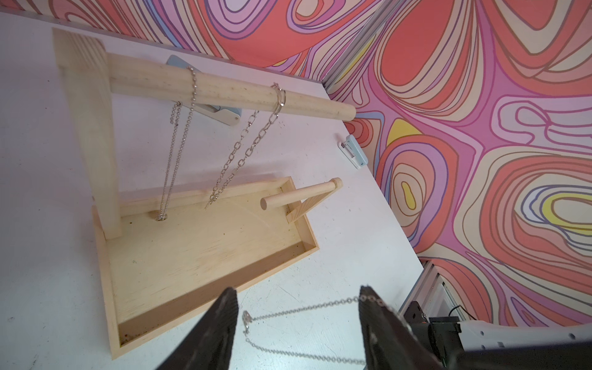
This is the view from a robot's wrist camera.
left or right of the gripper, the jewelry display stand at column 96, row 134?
left
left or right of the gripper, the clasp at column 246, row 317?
left
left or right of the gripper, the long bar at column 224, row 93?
left
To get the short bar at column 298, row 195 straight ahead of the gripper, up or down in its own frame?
down
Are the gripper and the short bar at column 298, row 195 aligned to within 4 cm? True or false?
False
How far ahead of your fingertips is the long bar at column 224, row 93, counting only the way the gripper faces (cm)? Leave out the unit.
8.4
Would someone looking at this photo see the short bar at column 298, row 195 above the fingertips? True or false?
True
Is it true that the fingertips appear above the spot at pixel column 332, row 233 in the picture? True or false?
False
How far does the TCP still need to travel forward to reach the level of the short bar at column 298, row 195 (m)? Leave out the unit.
0.174
